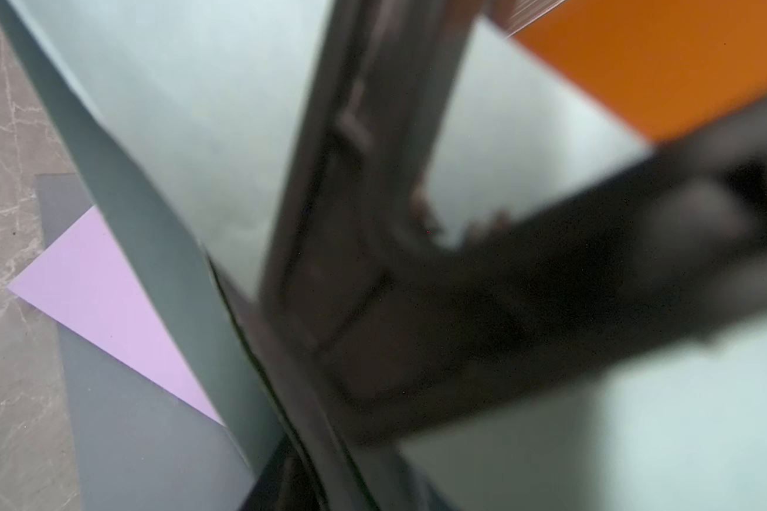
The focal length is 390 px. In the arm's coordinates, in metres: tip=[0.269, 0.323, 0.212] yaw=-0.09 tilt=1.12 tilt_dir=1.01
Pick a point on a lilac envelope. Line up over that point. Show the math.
Lilac envelope: pixel (80, 282)
Where the gripper would land: (151, 410)
Gap right in the picture ≈ -0.053 m
Gap up in the picture ≈ 0.055 m
Picture right, in the arm's axes = (cos(yaw), sin(yaw)) = (cos(-0.09), sin(-0.09)) = (0.996, -0.090)
Picture up, in the arm's axes = (-sin(yaw), cos(yaw)) = (0.090, 0.996)
Move = gap right · picture right + gap up · picture up = -0.053 · (0.996, -0.090) + 0.055 · (0.090, 0.996) = (-0.048, 0.060) m
Target = tip + move = (0.269, 0.323) + (-0.048, 0.060) = (0.221, 0.383) m
Distance to move = √((-0.048)² + 0.060²) = 0.077 m
Already lined up (within 0.02 m)? 0.077 ≥ 0.02, so no
